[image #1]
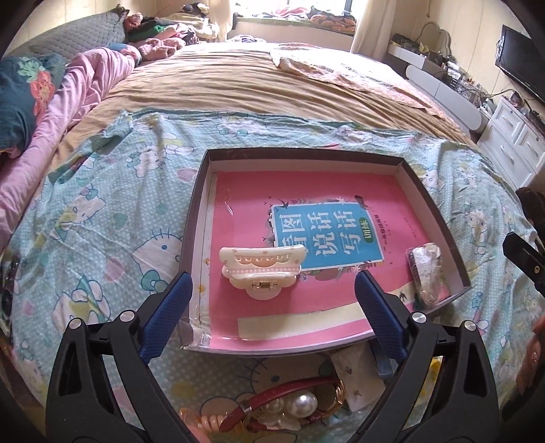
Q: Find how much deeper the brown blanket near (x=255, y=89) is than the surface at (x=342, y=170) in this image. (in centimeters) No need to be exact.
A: 20
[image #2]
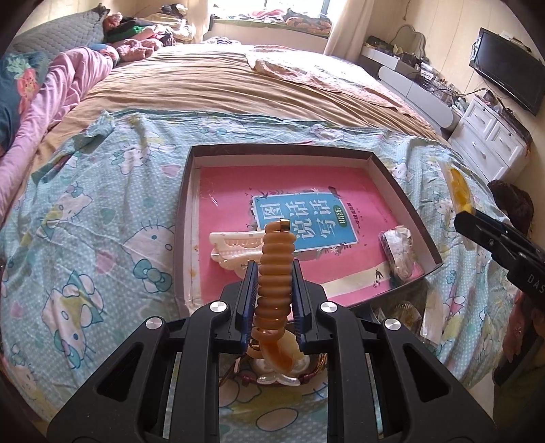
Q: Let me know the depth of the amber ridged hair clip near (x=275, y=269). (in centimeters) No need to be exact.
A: 10
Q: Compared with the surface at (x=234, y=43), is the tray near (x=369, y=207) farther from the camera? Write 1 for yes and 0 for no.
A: 0
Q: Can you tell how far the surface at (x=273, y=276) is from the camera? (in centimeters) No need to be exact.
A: 10
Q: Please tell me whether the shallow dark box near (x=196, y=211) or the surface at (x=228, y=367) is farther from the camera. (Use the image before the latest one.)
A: shallow dark box near (x=196, y=211)
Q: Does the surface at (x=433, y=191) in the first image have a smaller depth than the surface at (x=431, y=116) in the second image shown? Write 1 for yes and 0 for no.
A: 1
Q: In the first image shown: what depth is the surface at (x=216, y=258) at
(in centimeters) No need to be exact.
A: 20
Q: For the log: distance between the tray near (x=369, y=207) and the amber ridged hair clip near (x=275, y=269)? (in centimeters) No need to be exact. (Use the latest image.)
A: 24
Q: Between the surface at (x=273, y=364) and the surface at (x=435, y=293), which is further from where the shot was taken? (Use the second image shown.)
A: surface at (x=435, y=293)
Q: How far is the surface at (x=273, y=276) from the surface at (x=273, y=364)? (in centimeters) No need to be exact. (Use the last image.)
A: 5
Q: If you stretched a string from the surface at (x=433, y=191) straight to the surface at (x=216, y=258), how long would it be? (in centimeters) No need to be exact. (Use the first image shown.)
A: 35
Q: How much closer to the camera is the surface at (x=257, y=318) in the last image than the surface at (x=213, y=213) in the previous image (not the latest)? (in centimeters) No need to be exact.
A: 14
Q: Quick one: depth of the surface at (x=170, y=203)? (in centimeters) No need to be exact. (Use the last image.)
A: 24
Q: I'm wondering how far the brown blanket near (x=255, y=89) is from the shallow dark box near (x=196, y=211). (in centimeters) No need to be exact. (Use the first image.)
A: 45
